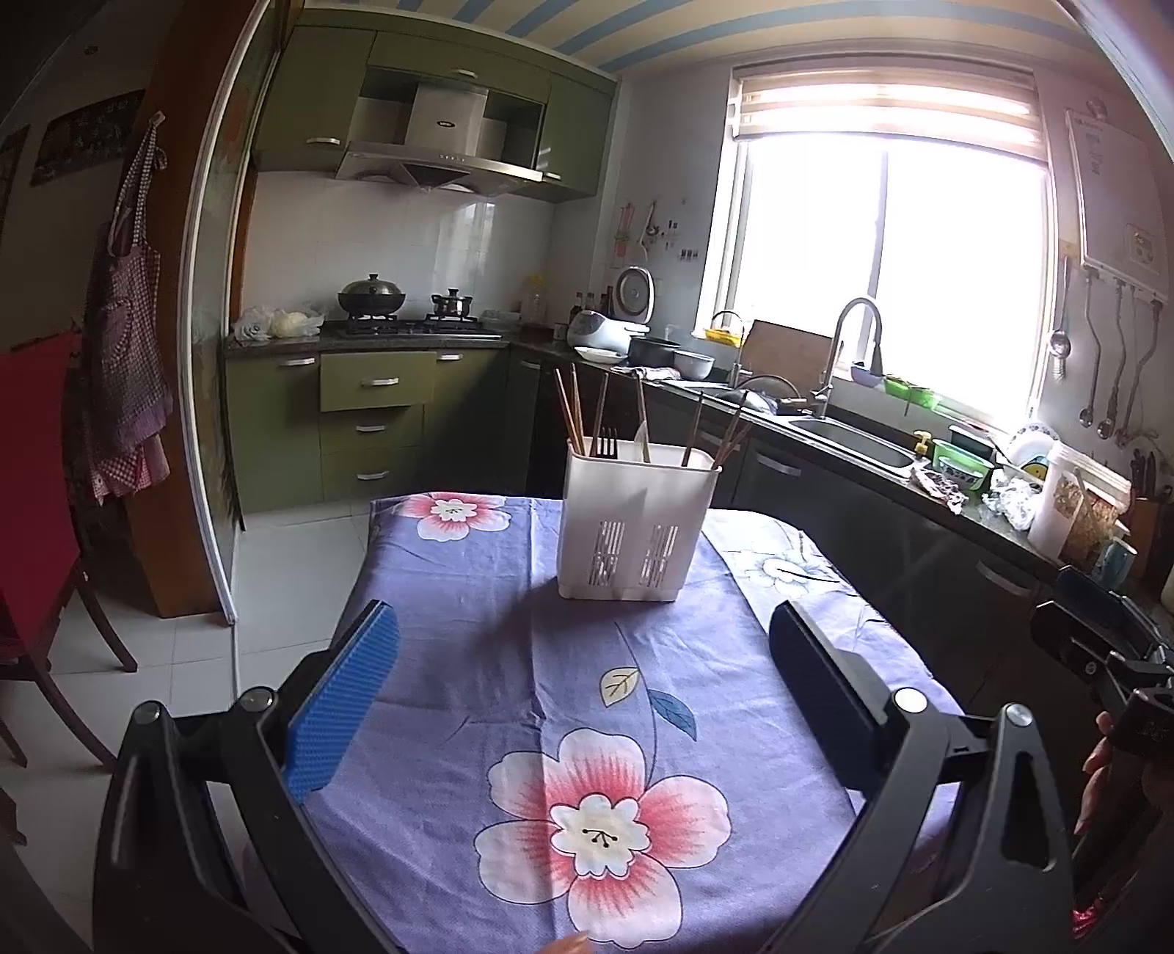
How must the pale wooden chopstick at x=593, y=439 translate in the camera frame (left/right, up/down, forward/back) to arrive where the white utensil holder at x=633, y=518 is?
Right: 4 cm; down: 8 cm; back: 2 cm

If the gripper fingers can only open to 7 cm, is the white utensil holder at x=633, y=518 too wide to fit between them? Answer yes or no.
Yes

